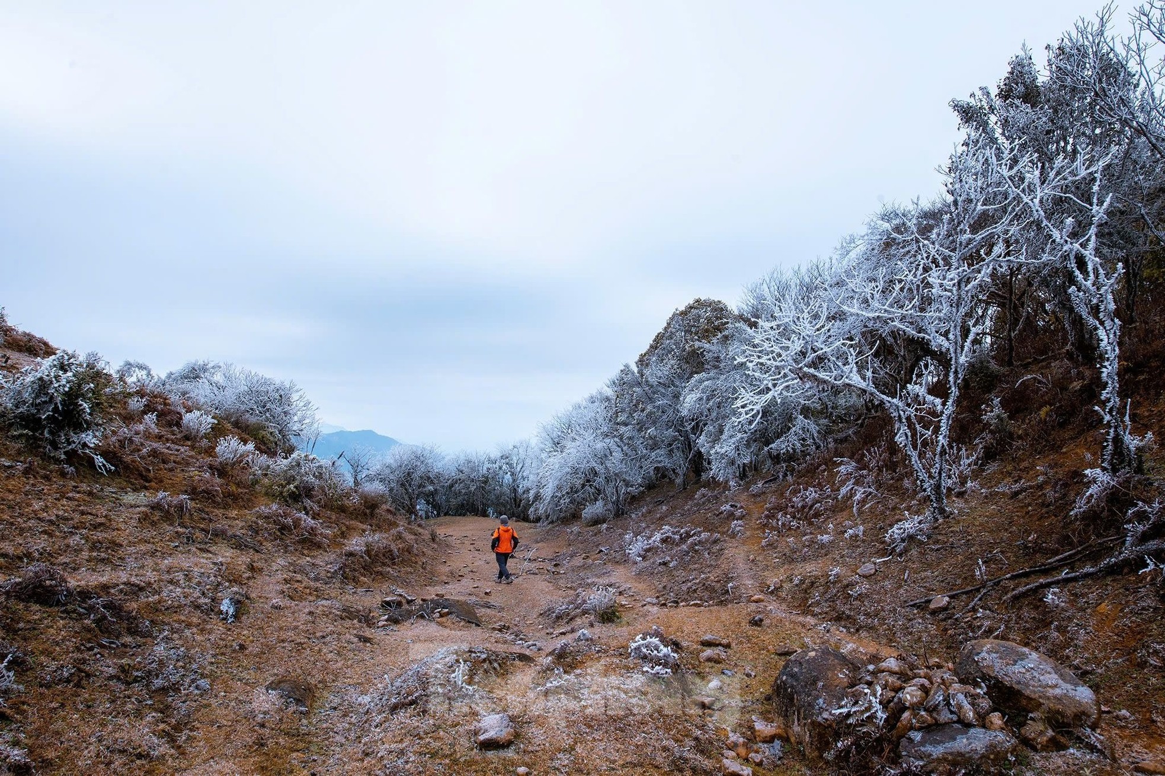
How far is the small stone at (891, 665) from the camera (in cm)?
394.5
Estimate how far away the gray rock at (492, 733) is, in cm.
389.1
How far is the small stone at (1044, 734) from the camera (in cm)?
317.4
